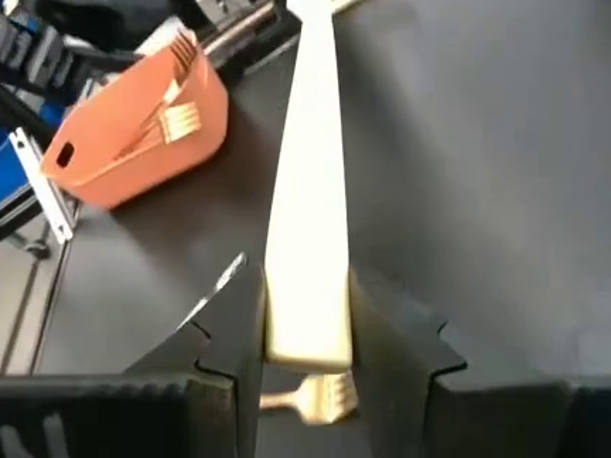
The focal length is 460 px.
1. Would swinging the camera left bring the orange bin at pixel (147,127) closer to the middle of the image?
yes
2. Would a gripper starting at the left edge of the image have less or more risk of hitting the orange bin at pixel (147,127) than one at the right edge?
more
